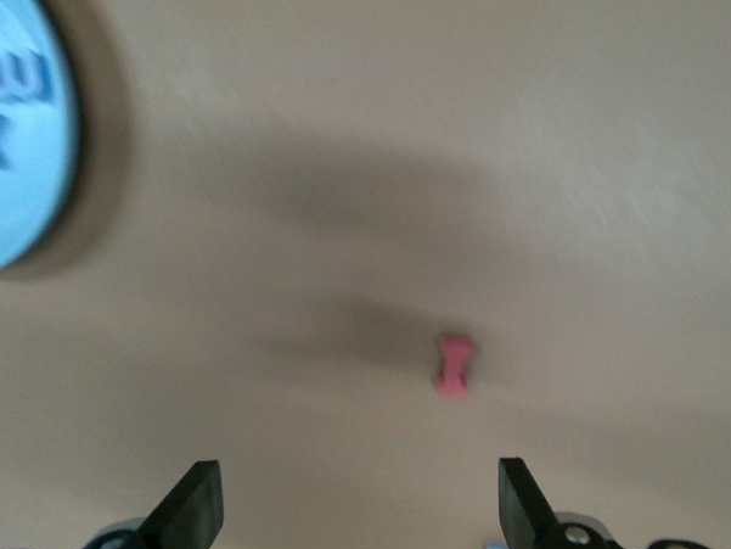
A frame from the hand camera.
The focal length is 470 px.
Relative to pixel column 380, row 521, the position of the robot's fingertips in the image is higher.
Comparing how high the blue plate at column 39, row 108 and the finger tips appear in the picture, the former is higher.
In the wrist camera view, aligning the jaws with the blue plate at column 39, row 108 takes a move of 18.6cm left and 15.1cm up.
